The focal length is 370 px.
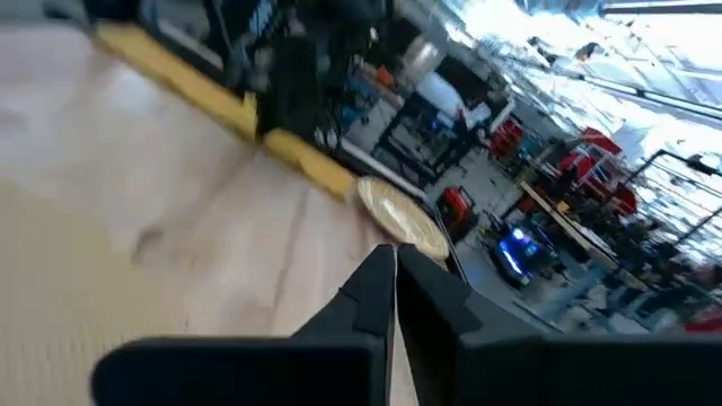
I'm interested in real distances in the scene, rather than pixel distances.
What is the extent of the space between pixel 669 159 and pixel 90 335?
4.432 meters

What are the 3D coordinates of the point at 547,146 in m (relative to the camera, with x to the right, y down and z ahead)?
(2.085, -0.625, 3.989)

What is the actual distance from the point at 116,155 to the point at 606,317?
3.814 metres

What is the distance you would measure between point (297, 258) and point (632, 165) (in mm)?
4175

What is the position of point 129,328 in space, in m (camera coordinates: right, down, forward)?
(-0.151, 0.083, 0.236)

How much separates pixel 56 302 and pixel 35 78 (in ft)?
0.972

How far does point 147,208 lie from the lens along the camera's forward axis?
33.3 cm

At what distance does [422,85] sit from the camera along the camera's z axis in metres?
3.827

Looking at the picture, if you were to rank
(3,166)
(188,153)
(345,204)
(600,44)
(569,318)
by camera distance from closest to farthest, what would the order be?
(3,166) → (188,153) → (345,204) → (569,318) → (600,44)

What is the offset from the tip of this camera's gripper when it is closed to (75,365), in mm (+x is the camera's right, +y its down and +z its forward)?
(-170, 73, 93)

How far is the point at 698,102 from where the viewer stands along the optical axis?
3.487m

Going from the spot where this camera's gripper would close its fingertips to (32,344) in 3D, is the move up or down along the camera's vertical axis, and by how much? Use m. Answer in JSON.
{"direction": "down", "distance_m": 0.059}

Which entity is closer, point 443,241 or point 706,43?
point 443,241

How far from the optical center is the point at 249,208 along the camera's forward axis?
17.12 inches

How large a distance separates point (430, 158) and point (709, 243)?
2.505m

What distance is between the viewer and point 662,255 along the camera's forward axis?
3.123 metres

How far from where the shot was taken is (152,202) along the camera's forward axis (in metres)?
0.343

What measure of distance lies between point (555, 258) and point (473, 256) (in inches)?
29.49

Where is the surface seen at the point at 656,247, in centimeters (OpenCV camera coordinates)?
(261.7, 39.6, 316.2)

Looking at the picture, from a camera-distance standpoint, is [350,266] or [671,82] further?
[671,82]

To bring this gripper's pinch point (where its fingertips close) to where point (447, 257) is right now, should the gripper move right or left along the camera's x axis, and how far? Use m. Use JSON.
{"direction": "right", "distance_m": 0.157}

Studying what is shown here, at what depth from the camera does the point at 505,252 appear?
11.315 ft

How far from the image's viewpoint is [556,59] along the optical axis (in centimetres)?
421.1

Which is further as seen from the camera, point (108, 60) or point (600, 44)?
point (600, 44)

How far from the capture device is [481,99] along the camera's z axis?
3934 mm

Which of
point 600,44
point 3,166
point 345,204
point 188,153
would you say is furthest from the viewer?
point 600,44

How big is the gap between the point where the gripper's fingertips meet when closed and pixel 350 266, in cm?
37.0
